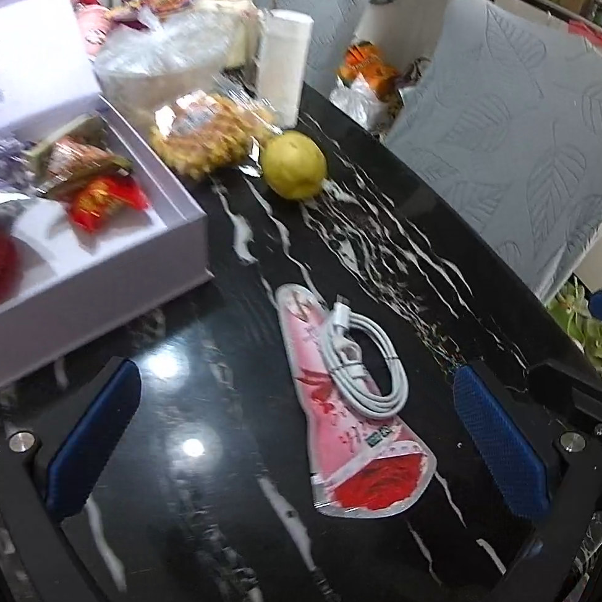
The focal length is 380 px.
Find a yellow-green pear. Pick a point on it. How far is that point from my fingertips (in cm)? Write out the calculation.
Where the fingertips would meet: at (292, 348), depth ≈ 13.1 cm
Yellow-green pear: at (295, 165), depth ≈ 29.4 cm
Ahead = object depth - fingertip depth = 29.4 - 13.1 = 16.3 cm
Right of the fingertips ≈ 0.2 cm
Down from the fingertips ≈ -10.1 cm
Straight-line distance = sqrt(ahead^2 + right^2 + down^2) = sqrt(16.3^2 + 0.2^2 + (-10.1)^2) = 19.2 cm
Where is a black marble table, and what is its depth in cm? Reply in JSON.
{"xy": [203, 450], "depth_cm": 17.9}
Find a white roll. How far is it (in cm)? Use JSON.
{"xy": [284, 63], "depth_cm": 36.8}
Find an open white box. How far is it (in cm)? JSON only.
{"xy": [48, 264], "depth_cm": 24.2}
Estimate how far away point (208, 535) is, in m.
0.146
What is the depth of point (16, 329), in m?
0.166
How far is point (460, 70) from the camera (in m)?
0.540
